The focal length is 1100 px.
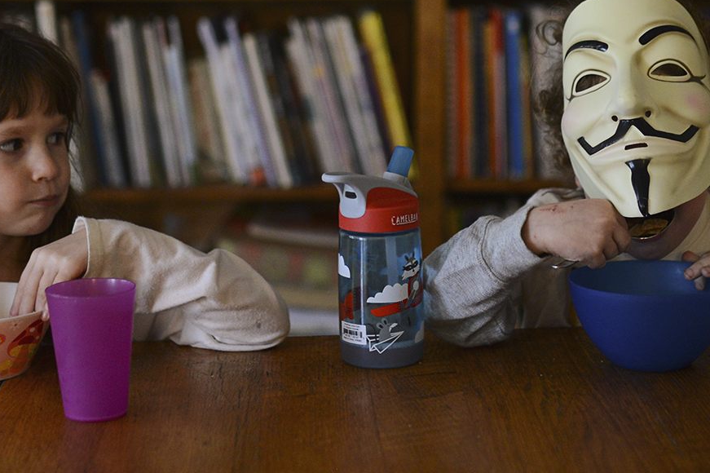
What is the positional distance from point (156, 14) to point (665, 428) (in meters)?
1.80

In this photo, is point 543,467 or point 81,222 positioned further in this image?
point 81,222

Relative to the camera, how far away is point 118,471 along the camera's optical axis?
0.82 meters

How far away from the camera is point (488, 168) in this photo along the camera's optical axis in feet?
7.67

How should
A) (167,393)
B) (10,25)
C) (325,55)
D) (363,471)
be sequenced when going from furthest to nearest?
(325,55) > (10,25) > (167,393) > (363,471)

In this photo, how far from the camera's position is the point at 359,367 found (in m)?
1.07

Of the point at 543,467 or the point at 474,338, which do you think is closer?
the point at 543,467

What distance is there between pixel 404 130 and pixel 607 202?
48.6 inches

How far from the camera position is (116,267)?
1126mm

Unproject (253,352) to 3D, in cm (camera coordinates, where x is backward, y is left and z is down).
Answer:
(-112, 10, 12)

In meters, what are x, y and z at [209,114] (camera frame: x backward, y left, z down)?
(-2.30, 0.31, -0.26)

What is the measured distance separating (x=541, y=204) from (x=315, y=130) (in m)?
1.16

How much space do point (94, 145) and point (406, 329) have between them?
1.36m

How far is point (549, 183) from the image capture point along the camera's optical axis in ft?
7.68

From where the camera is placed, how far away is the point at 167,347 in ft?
3.77

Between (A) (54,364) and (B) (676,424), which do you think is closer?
(B) (676,424)

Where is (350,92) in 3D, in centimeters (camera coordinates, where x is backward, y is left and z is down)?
(-228, 1, -30)

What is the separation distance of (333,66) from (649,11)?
1.21 m

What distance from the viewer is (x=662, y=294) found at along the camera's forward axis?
1.10 meters

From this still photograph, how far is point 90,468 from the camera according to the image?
830 mm

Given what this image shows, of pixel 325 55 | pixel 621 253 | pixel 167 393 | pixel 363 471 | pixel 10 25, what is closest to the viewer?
pixel 363 471

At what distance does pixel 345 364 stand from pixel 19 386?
304 mm

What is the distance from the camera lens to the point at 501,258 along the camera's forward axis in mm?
1109
